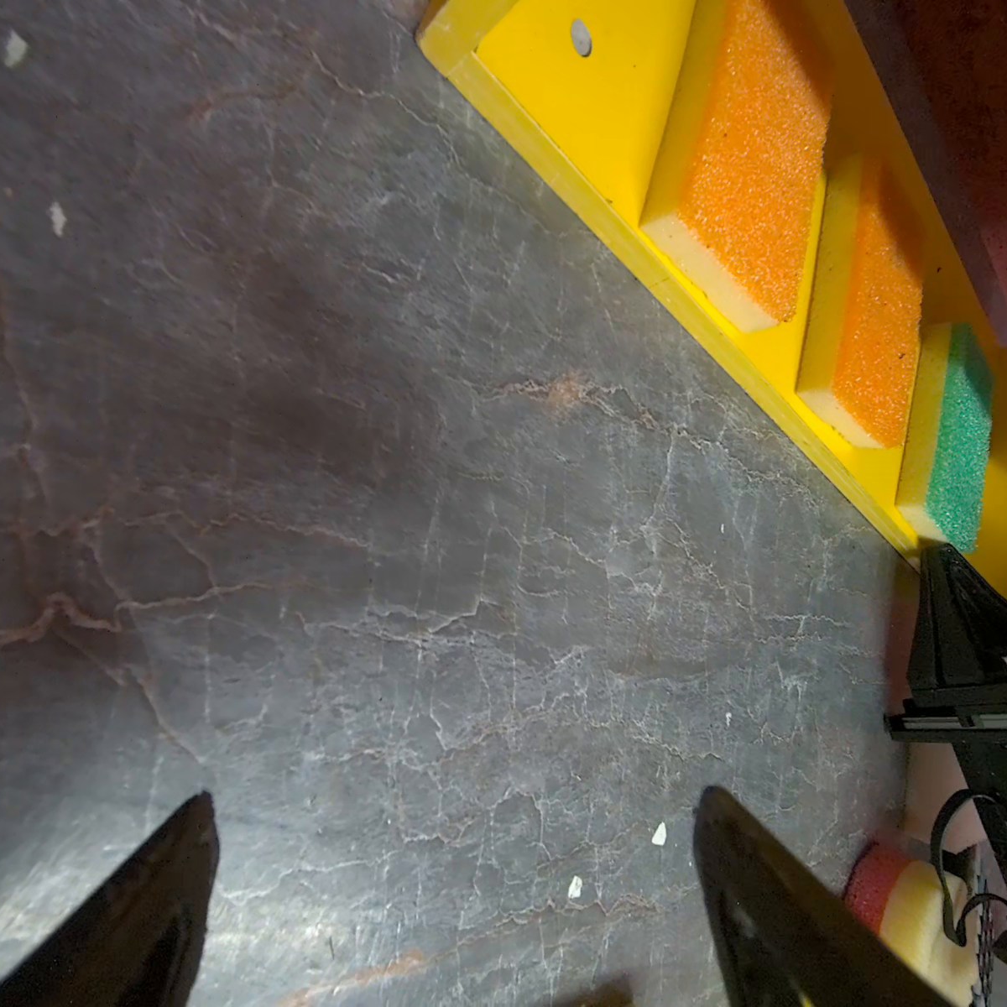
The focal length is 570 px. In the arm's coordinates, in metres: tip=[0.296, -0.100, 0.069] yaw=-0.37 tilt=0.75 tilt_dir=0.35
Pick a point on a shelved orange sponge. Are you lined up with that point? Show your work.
Shelved orange sponge: pixel (727, 207)
Going straight down, the gripper lands at: (312, 715)
Gap right in the picture ~ 0.132 m
Gap up in the picture ~ 0.143 m
Picture right, in the arm's axes = (cos(yaw), sin(yaw)) = (cos(-0.37), sin(-0.37)) = (0.932, -0.362)
Picture up, in the arm's axes = (-sin(yaw), cos(yaw)) = (0.362, 0.932)
Move = gap right * picture right + gap up * picture up = 0.132 * (0.932, -0.362) + 0.143 * (0.362, 0.932) = (0.175, 0.085) m
Goal = tip + move = (0.296, -0.100) + (0.175, 0.085) = (0.471, -0.015) m
Distance to move = sqrt(0.175**2 + 0.085**2) = 0.195 m
Lined up (within 0.02 m)? 0.195 >= 0.02, so no
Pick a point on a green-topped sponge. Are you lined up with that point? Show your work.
Green-topped sponge: pixel (952, 407)
Going straight down, the gripper lands at: (312, 715)
Gap right in the picture ~ 0.370 m
Gap up in the picture ~ 0.100 m
Picture right, in the arm's axes = (cos(yaw), sin(yaw)) = (cos(-0.37), sin(-0.37)) = (0.932, -0.362)
Picture up, in the arm's axes = (-sin(yaw), cos(yaw)) = (0.362, 0.932)
Move = gap right * picture right + gap up * picture up = 0.370 * (0.932, -0.362) + 0.100 * (0.362, 0.932) = (0.381, -0.041) m
Goal = tip + move = (0.296, -0.100) + (0.381, -0.041) = (0.677, -0.141) m
Distance to move = sqrt(0.381**2 + (-0.041)**2) = 0.383 m
Lined up (within 0.02 m)? 0.383 >= 0.02, so no
